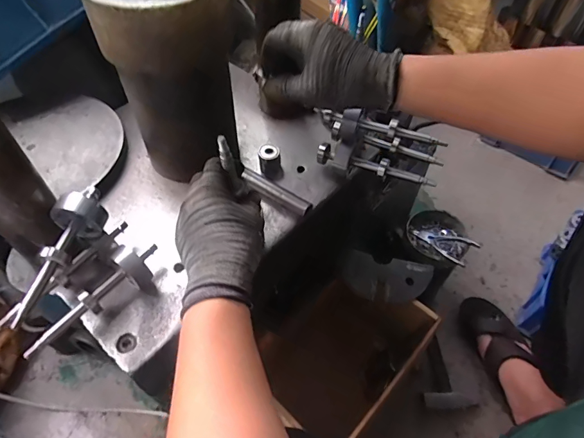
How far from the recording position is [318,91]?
1.311ft

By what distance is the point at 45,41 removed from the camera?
0.612 meters

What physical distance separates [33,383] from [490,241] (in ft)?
3.725

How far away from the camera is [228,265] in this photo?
0.350 metres

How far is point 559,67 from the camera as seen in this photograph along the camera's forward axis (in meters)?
0.356

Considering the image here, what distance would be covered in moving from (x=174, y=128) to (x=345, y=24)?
40.6 centimetres

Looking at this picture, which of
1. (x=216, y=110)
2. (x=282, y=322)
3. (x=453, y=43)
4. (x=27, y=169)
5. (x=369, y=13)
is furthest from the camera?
(x=453, y=43)

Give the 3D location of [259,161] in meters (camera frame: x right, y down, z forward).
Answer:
(-0.047, -0.083, 0.579)

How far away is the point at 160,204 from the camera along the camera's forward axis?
54.9 cm

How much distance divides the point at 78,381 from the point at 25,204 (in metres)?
0.587

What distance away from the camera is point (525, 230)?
1.123 m

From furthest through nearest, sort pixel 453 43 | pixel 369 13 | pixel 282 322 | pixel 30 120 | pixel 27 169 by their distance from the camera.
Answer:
pixel 453 43
pixel 282 322
pixel 369 13
pixel 30 120
pixel 27 169

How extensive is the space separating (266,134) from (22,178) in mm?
342

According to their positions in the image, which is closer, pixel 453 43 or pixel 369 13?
pixel 369 13

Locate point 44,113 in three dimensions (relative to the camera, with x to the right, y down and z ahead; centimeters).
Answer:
(-39.1, -16.6, 63.2)

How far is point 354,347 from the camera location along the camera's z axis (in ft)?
2.703

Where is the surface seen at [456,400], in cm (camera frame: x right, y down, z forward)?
(33.2, 36.7, 80.9)

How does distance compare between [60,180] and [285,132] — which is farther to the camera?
[285,132]

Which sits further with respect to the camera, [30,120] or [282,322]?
[282,322]

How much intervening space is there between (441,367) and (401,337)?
11.5 centimetres

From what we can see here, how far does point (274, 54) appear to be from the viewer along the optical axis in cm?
40.6

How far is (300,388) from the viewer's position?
0.807 meters

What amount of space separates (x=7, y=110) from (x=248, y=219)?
20.27 inches
